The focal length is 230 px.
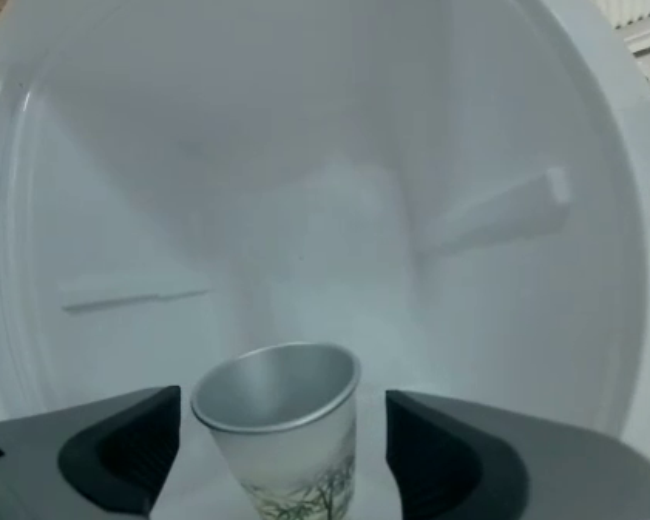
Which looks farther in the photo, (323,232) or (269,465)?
(323,232)

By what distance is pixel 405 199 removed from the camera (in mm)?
214

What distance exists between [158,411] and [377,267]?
201 millimetres

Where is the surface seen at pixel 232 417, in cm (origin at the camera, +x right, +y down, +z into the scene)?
(-3.7, 6.7, 8.0)

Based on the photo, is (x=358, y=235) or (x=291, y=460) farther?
(x=358, y=235)

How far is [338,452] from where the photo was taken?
6.3 cm

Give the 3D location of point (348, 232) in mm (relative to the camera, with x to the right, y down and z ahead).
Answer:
(22, -26, 221)

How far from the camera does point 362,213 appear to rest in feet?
0.718

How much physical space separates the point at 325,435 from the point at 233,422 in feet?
0.152

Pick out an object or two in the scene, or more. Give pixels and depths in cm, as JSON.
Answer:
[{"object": "small paper cup", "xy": [283, 455], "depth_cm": 5.4}]

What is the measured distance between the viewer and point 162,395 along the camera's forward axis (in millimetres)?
59

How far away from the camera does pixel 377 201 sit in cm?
21.7

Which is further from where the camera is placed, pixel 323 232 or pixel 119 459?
pixel 323 232

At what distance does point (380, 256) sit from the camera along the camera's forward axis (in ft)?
0.722

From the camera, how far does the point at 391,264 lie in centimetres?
22.0

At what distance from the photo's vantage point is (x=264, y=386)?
9.4 centimetres

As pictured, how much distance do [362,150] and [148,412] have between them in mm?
237

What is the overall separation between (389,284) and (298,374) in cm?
14.6
